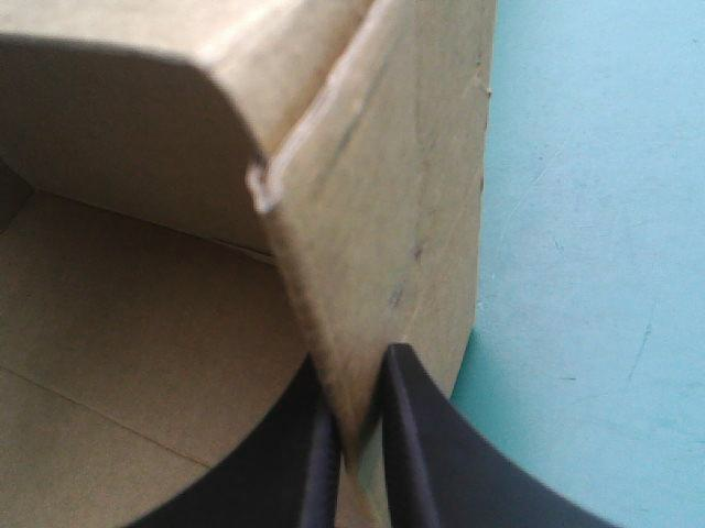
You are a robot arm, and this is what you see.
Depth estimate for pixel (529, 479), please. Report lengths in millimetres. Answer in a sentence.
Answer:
Pixel (529, 479) is at a depth of 70 mm.
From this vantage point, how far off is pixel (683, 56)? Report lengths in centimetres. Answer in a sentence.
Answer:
The depth of pixel (683, 56) is 30.6 cm.
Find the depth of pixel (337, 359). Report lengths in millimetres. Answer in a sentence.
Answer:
Relative to the camera, pixel (337, 359) sits at a depth of 87 mm.
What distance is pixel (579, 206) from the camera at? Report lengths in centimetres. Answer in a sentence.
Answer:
Pixel (579, 206) appears at a camera distance of 26.7 cm.
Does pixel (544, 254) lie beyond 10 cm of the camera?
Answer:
Yes
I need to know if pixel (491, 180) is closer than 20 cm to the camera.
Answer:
No
